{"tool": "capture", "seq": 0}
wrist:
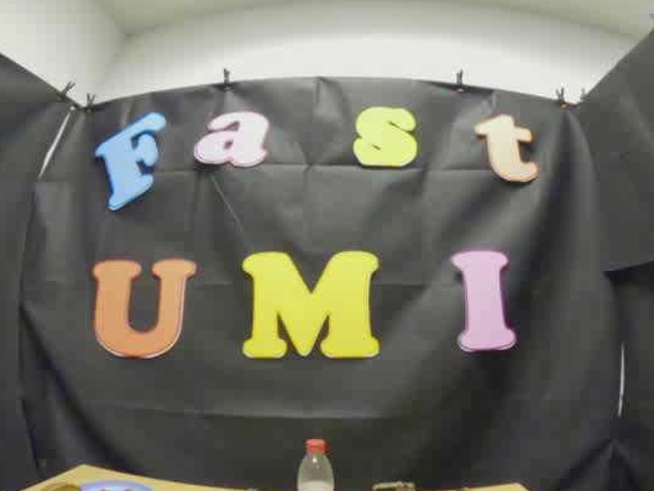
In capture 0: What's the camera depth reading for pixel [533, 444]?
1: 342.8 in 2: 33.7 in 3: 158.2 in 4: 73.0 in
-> 2: 33.7 in
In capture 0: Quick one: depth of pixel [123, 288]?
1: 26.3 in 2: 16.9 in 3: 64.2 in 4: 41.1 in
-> 4: 41.1 in
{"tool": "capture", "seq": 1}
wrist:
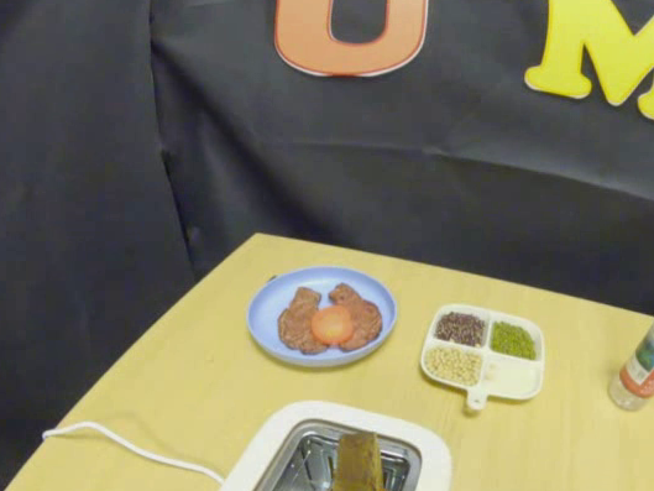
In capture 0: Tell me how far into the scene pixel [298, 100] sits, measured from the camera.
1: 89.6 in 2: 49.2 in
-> 2: 49.2 in
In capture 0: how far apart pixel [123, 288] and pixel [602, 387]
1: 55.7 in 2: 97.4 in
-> 1: 55.7 in
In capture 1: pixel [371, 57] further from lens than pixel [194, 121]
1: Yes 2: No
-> 2: No
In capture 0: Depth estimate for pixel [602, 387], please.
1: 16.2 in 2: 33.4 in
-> 2: 33.4 in
